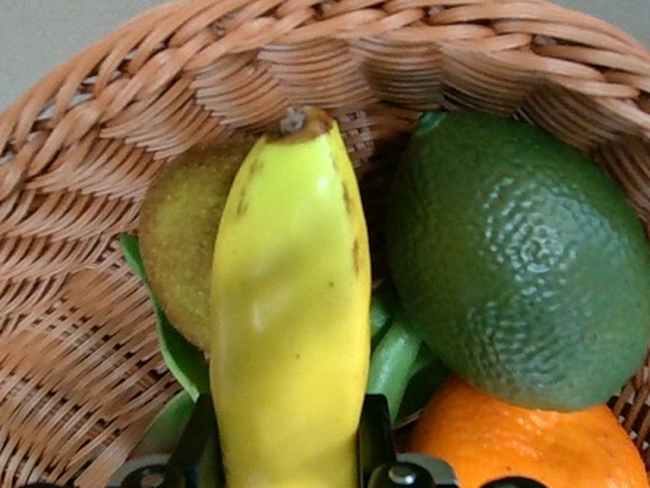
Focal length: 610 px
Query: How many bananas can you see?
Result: There is one banana.
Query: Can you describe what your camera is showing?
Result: A yellow banana is between my gripper's jaws, with a fuzzy brown kiwi, a dark green bumpy fruit and an orange fruit around it in a woven basket.
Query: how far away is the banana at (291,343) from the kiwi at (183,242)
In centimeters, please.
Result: 4.4 cm
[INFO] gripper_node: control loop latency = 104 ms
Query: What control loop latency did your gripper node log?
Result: 104 ms
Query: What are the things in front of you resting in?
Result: A woven wicker basket
